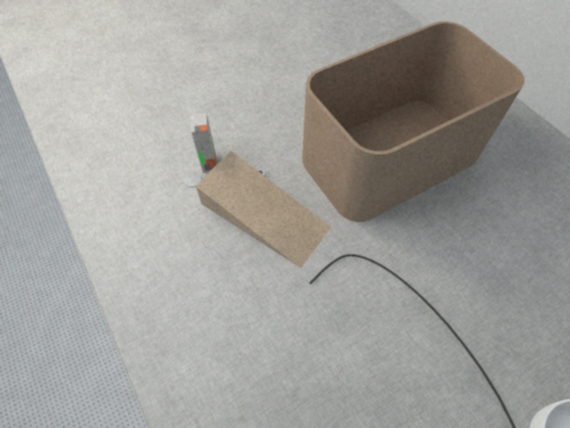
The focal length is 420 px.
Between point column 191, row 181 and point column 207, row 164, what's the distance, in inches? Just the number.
1.3
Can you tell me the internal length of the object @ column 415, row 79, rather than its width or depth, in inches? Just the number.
9.3
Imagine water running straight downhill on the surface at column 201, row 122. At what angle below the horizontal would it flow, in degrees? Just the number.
1
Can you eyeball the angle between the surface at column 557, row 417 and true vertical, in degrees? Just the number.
90
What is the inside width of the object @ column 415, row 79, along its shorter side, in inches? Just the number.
5.6
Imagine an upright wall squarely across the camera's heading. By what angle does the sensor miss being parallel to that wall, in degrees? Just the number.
59
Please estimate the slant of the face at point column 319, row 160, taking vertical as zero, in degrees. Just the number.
0
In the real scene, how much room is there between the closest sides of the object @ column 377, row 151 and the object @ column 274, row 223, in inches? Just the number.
0.9
